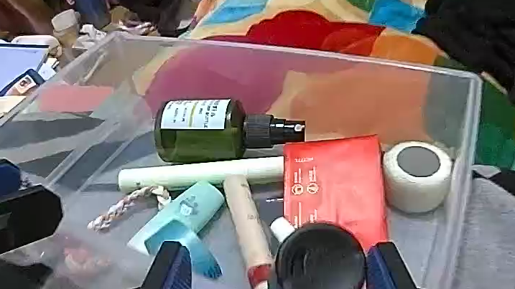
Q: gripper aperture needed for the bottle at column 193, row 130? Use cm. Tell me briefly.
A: The bottle at column 193, row 130: about 3.7 cm.
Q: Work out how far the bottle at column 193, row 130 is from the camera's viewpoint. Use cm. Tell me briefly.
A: Depth: 26.9 cm.
